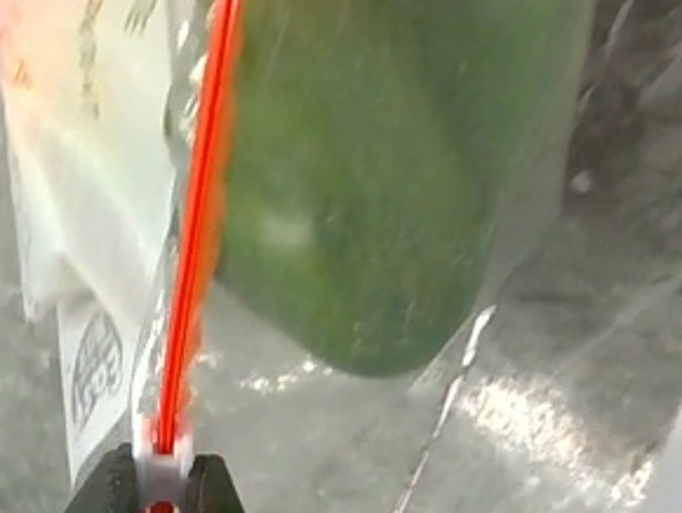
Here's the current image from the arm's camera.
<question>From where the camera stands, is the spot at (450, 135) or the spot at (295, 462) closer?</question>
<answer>Looks like the spot at (450, 135).</answer>
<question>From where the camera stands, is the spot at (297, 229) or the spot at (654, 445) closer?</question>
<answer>Looks like the spot at (297, 229).</answer>
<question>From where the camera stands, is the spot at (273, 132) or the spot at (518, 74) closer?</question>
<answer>Looks like the spot at (273, 132).</answer>
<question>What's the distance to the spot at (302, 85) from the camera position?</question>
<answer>Around 0.157 m.</answer>
